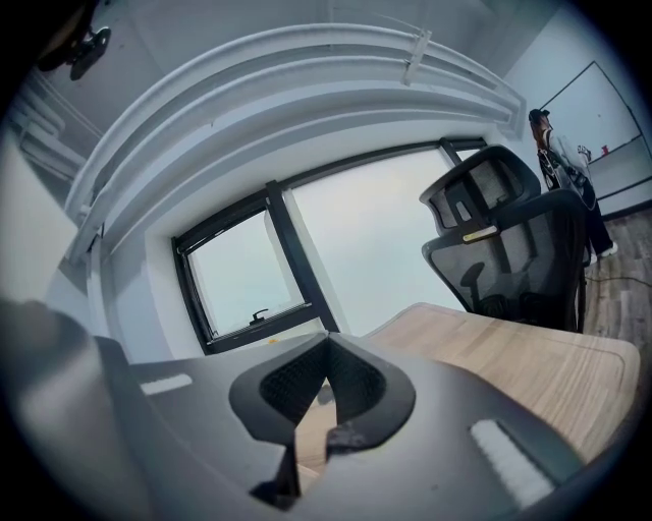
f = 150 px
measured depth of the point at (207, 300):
96.0 centimeters
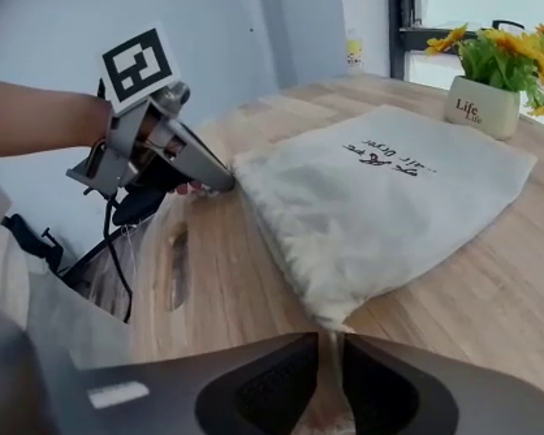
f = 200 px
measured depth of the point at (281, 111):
47.5 centimeters
